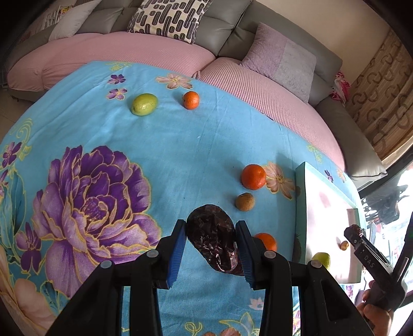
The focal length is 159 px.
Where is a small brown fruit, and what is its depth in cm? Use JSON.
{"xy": [244, 201], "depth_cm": 20.1}
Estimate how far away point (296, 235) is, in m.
0.223
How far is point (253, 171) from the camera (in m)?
0.223
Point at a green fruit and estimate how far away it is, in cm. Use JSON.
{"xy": [144, 104], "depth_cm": 21.7}
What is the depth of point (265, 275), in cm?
6.4
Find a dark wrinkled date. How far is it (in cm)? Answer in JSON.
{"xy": [212, 240], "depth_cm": 10.4}
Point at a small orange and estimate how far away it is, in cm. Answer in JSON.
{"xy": [191, 100], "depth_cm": 26.3}
